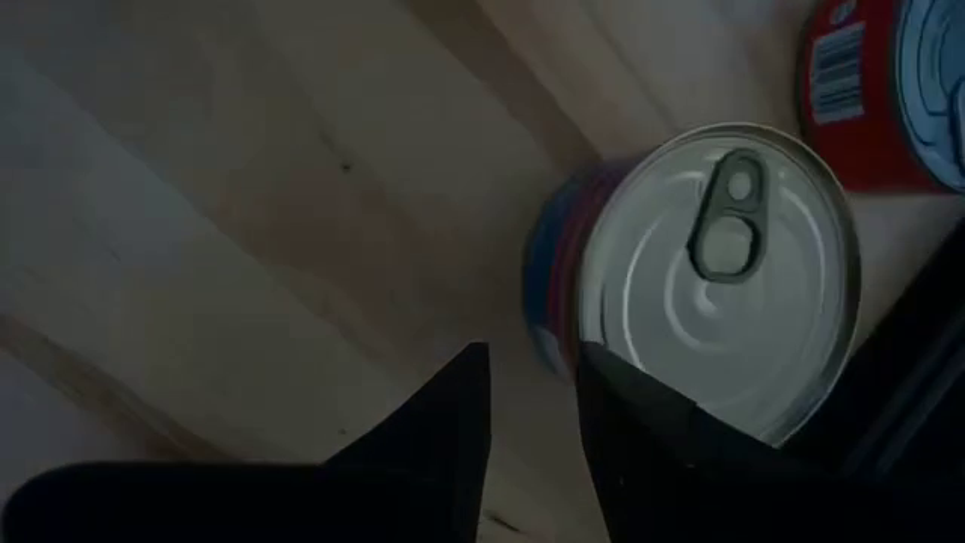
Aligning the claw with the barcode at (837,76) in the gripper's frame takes 9.8 centimeters right and 6.1 centimeters up.
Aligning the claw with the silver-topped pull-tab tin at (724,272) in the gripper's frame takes 4.6 centimeters right and 1.6 centimeters up.
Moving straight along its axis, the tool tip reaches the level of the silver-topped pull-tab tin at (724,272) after 1.3 centimeters.
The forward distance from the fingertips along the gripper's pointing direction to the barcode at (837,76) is 6.7 centimeters.
